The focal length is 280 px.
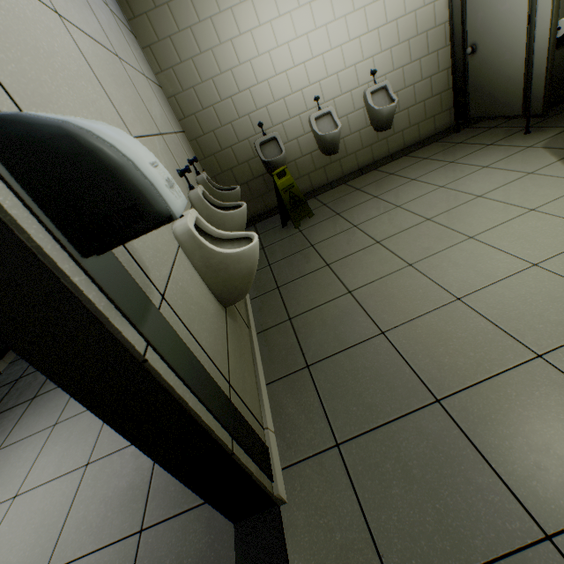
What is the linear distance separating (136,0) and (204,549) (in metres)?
4.60

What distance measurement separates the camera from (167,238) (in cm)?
125

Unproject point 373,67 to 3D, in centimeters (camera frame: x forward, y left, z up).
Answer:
(366, -118, 278)

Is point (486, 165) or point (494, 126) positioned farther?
point (494, 126)

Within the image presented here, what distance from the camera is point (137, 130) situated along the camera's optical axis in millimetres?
1537

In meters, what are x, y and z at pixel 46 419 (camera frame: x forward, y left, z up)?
(2.29, 1.91, -1.12)

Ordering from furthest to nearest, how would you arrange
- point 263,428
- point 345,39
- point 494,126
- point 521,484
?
point 494,126
point 345,39
point 263,428
point 521,484

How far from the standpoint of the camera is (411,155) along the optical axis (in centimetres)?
417

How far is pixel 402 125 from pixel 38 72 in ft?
14.4

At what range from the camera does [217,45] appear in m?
3.25

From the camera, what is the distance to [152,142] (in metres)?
1.75

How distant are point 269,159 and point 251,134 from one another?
38 centimetres

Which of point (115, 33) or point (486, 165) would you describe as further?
point (486, 165)

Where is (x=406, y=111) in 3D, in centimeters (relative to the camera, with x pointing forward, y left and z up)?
(399, -176, 241)

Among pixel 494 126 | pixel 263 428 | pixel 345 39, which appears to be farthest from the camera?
pixel 494 126

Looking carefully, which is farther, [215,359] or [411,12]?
[411,12]

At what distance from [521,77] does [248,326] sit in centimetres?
392

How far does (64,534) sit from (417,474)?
1759mm

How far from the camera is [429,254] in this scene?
216cm

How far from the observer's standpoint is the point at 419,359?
149 centimetres

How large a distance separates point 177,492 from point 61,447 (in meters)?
1.17

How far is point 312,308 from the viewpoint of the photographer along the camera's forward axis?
7.07 ft

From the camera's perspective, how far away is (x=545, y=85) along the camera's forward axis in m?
2.86
